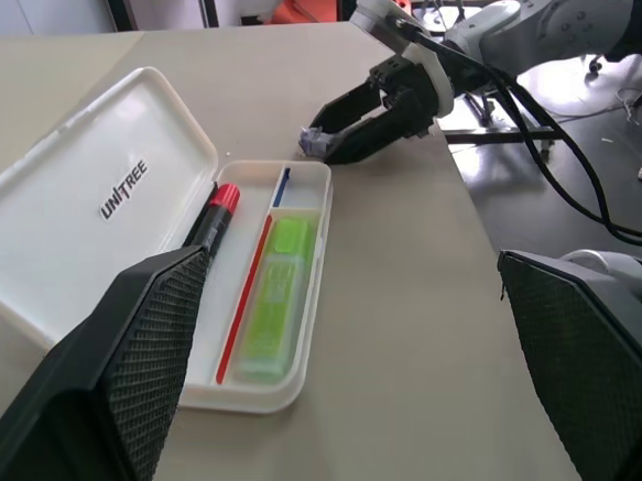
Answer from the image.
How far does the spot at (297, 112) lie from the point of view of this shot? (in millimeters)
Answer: 429 mm.
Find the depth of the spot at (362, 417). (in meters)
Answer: 0.186 m.
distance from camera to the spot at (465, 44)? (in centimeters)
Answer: 32.7 cm.
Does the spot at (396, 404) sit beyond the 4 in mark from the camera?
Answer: Yes.
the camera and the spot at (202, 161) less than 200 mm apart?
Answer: No.
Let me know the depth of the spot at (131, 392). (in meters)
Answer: 0.064 m.
